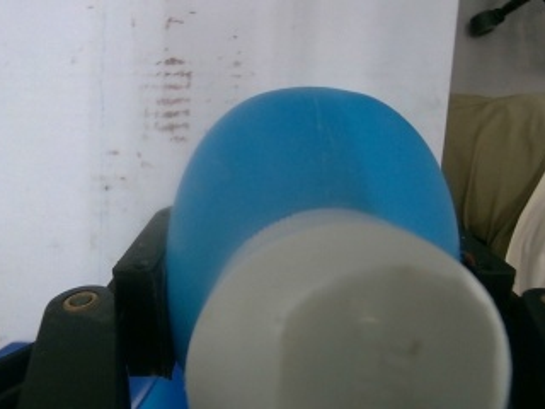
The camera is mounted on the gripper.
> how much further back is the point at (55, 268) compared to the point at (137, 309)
roughly 25.3 cm
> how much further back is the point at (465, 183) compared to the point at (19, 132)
roughly 12.3 cm
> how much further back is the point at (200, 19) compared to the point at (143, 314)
roughly 23.7 cm
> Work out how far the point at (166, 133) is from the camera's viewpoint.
roughly 31.9 cm
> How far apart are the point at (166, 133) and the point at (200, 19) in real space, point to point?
roughly 10.1 cm
